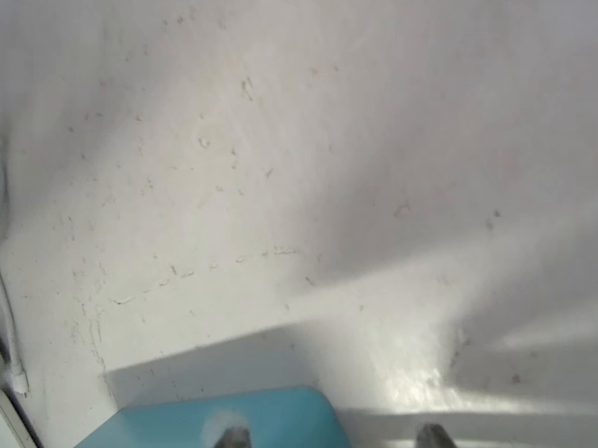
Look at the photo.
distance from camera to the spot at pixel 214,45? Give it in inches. Looks like 4.4 inches.
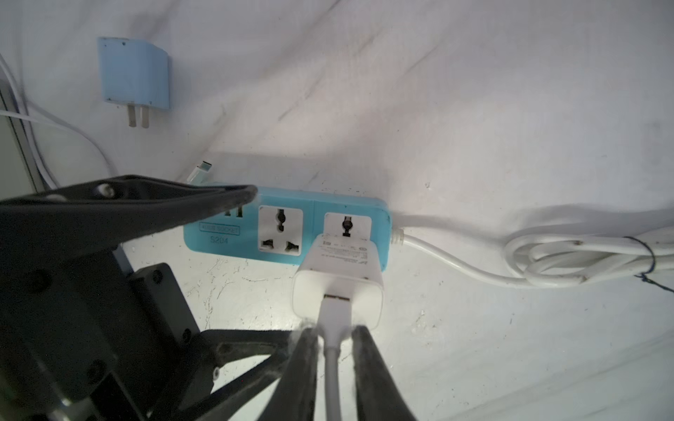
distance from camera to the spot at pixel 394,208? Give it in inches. Looks like 7.6 inches.
